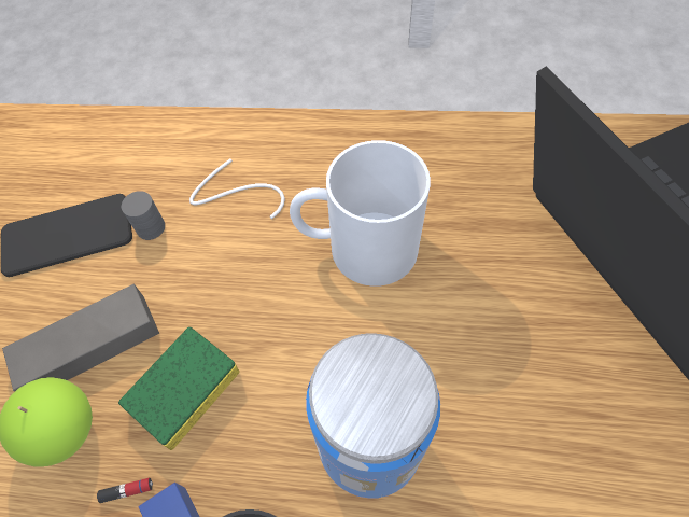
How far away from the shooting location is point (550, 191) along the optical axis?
1.792 ft

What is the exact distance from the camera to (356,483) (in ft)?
1.28

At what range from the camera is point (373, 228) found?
0.46m

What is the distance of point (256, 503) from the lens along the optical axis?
1.482ft

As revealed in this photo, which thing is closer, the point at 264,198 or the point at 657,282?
the point at 657,282

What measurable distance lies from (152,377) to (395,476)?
0.767 feet

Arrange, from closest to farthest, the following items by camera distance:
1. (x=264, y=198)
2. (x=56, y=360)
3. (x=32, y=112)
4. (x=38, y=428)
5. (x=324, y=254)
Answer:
(x=38, y=428)
(x=56, y=360)
(x=324, y=254)
(x=264, y=198)
(x=32, y=112)

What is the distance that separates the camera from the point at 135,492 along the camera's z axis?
44.9 cm

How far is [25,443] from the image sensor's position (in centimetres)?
41.9

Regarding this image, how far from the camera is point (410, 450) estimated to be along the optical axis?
1.081ft

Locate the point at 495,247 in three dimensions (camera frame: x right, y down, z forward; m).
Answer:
(0.151, -0.011, 0.569)

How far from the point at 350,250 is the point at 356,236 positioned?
29 mm

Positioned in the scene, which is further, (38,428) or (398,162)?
(398,162)

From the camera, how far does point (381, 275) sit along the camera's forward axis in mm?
531

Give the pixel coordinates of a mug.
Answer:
(373, 195)

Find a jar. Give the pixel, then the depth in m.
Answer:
(373, 413), 0.337 m

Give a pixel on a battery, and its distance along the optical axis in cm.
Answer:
[125,490], 44.8 cm

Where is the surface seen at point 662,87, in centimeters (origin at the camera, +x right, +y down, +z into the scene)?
(91.2, -49.1, 167.3)

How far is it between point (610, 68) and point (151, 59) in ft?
4.74

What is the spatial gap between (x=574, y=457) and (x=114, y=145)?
1.909 feet
